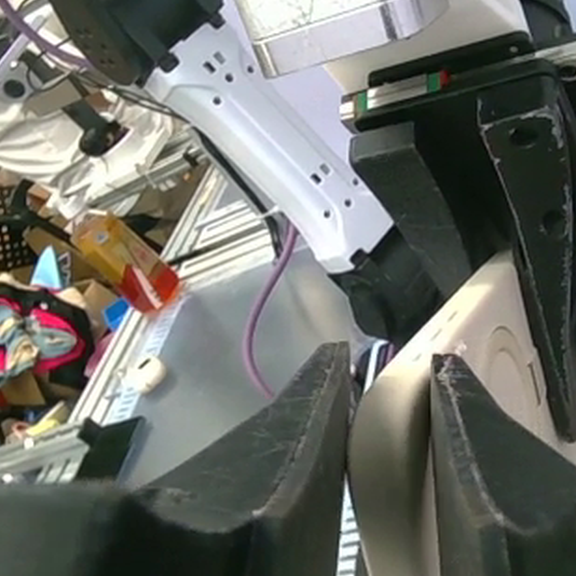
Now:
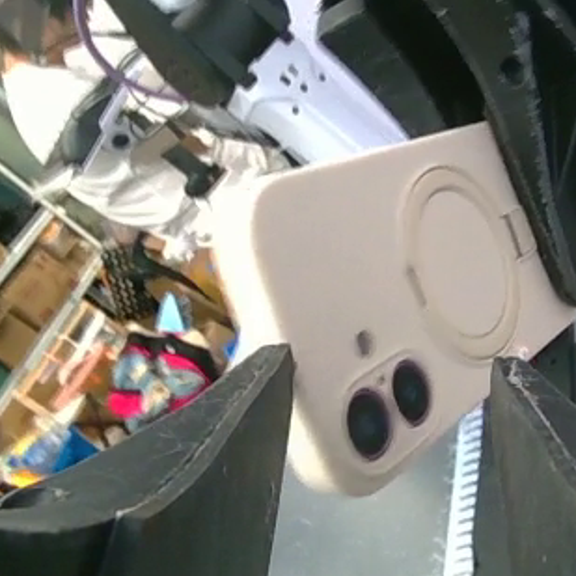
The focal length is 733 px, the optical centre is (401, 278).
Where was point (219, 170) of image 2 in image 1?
[119, 128]
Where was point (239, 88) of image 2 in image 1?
[158, 69]
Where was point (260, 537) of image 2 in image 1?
on the gripper
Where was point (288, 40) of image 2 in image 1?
[217, 24]
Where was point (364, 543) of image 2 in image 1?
hidden
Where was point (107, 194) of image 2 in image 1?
out of view
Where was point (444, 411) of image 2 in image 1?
hidden
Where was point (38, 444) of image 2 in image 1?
out of view
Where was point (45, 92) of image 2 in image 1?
out of view
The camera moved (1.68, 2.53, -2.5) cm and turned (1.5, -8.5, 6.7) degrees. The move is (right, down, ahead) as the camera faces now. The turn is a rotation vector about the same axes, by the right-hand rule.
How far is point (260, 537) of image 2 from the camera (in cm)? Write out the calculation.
Same point in image 1: it moves with the camera, so can't triangulate
Depth ≈ 11.8 cm
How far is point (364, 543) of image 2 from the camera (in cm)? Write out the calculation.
Same point in image 1: hidden, so can't triangulate
Depth ≈ 63.4 cm
